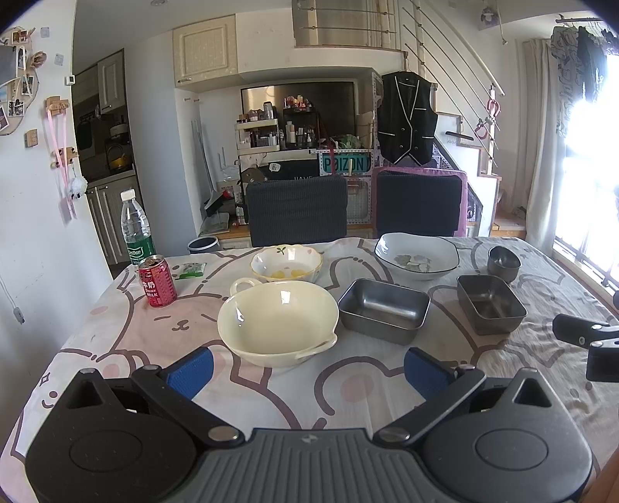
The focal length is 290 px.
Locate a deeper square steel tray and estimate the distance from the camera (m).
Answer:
[490, 302], 0.487 m

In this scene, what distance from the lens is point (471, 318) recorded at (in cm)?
43.5

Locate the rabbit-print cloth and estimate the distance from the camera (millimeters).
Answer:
[163, 333], 468 millimeters

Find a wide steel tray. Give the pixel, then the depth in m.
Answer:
(383, 310), 0.497 m

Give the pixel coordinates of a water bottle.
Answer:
(136, 228)

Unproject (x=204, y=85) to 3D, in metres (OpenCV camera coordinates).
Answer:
(-0.811, -1.543, 1.772)

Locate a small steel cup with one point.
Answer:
[504, 263]

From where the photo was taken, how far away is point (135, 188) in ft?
6.57

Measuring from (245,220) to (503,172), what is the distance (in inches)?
107.37

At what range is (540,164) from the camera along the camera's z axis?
195.6 cm

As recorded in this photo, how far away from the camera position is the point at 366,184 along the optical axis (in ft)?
6.88

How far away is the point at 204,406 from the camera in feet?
1.11

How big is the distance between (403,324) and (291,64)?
77.12 inches

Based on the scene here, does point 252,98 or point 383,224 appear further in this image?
point 252,98

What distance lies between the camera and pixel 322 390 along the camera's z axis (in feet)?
1.18

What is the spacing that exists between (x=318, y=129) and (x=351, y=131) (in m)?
0.39

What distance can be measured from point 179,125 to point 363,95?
1.51 m

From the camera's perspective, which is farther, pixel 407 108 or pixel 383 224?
pixel 407 108

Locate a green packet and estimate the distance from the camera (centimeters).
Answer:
(190,269), 66.9 centimeters

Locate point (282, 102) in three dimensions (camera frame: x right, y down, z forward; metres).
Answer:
(-0.216, -1.535, 2.111)

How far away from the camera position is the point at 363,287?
0.51m

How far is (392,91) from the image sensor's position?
5.490 feet
